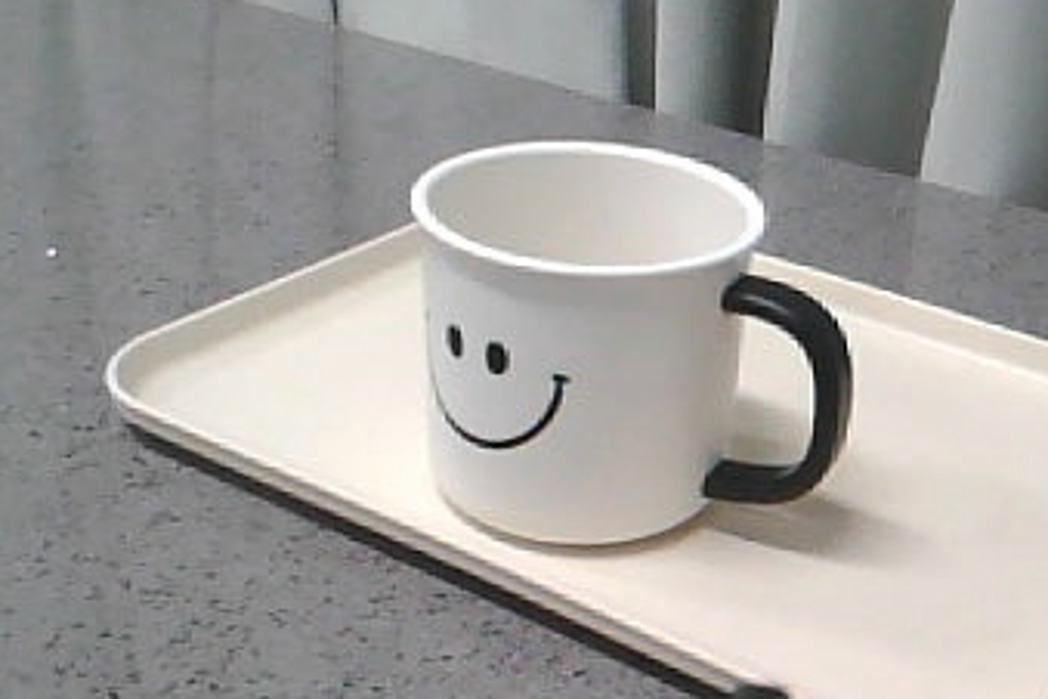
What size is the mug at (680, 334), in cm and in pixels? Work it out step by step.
Physical size ≈ 10.7 cm
Edge pixels: (428, 352), (835, 324)
Size in pixels = √((835 - 428)² + (352 - 324)²) = 408 px
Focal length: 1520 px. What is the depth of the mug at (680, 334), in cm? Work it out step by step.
Distance from the camera = focal length × physical size / size in pixels = 1520 × 10.7 / 408 = 39.9 cm
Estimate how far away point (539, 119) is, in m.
0.745
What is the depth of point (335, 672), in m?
0.367
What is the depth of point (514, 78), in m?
0.803
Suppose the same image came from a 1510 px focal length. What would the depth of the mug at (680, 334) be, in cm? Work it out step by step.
Distance from the camera = focal length × physical size / size in pixels = 1510 × 10.7 / 408 = 39.6 cm
